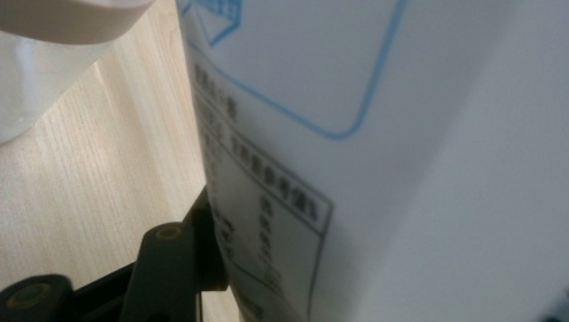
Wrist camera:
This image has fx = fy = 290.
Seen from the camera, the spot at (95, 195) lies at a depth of 0.141 m.
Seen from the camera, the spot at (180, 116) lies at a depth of 0.208 m.
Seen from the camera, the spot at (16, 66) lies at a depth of 0.073 m.
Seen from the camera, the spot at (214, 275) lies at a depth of 0.078 m.
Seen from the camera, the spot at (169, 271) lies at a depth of 0.066 m.
